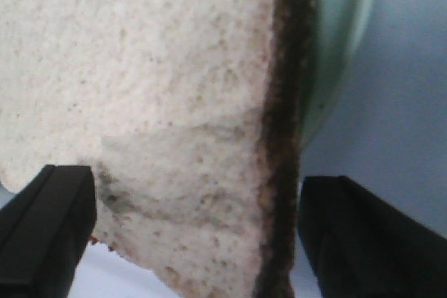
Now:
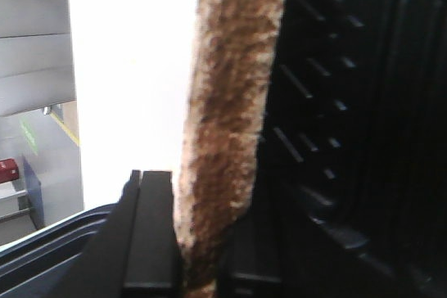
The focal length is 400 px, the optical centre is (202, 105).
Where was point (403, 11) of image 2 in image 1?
out of view
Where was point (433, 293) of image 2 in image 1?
out of view
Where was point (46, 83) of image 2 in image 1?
out of view
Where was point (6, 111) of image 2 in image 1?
out of view
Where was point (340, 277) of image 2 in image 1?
on the gripper
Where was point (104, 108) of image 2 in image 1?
out of view
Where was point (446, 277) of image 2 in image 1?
out of view
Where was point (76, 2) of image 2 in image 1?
out of view
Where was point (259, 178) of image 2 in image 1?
on the gripper
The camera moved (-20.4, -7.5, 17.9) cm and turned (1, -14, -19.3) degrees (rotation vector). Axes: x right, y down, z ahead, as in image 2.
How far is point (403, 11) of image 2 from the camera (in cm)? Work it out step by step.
Match in image 1: out of view, so can't triangulate
Depth by eye ≈ 10.0 cm
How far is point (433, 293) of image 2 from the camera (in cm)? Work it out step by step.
Match in image 1: out of view, so can't triangulate
Depth by eye ≈ 10.6 cm
